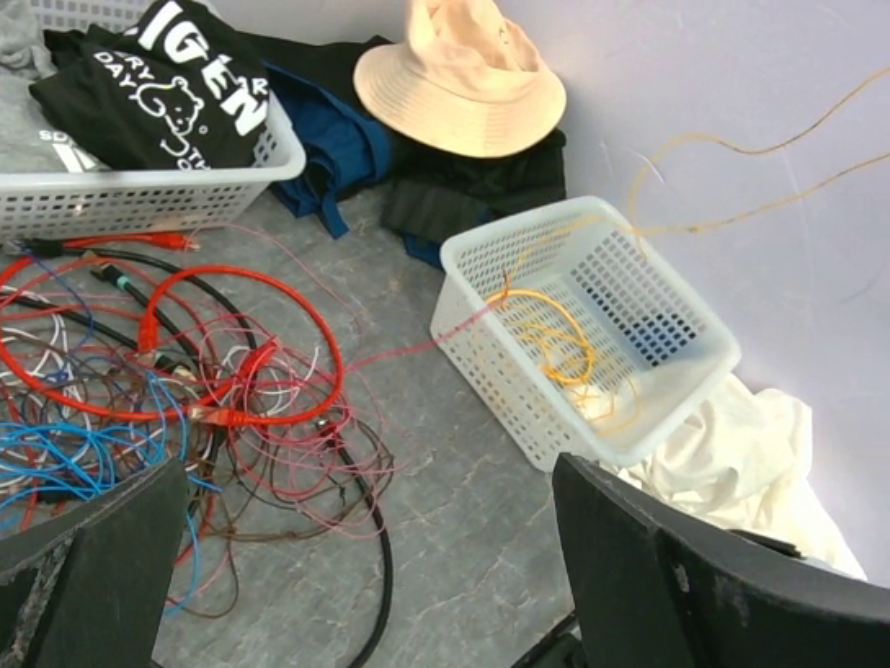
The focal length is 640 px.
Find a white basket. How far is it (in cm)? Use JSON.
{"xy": [663, 347], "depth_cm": 79.2}
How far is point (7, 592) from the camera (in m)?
0.08
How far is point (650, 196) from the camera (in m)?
0.78
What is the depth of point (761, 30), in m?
0.65
